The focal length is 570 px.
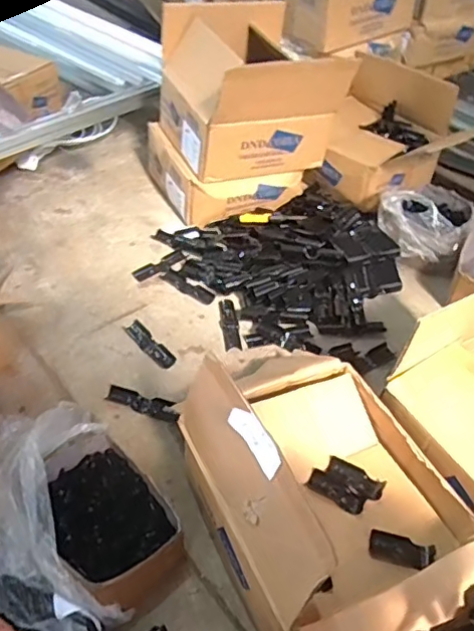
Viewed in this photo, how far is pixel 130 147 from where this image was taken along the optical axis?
1580 mm

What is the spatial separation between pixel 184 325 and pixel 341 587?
0.57m

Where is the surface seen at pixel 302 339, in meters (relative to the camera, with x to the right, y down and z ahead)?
(0.125, 0.045, 1.088)

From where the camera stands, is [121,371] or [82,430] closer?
[82,430]

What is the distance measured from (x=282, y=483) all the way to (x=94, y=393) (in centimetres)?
47.6

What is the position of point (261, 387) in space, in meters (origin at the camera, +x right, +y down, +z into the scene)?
(0.037, 0.107, 0.848)

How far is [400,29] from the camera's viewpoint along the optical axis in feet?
5.00

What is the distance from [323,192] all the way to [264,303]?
442mm

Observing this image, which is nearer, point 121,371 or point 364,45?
point 121,371

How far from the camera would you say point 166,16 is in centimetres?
123.6

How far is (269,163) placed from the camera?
1277 mm

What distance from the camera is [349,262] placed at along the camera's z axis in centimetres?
119.4

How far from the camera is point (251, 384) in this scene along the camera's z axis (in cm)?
87.6

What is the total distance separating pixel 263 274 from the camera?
1.15m

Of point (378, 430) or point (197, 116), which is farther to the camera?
point (197, 116)

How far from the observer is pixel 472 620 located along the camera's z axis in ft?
2.18

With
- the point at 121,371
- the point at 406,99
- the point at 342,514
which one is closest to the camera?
the point at 342,514

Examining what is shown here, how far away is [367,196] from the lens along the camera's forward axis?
1362 mm

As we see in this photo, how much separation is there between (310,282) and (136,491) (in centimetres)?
53.9

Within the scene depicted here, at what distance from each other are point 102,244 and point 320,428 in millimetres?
677

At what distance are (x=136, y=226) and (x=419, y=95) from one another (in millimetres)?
772

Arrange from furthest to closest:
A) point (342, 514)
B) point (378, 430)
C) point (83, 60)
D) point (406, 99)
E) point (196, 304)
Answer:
point (83, 60) > point (406, 99) > point (196, 304) > point (378, 430) > point (342, 514)

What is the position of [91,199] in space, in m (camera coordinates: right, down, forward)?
(-0.345, -0.276, 1.371)
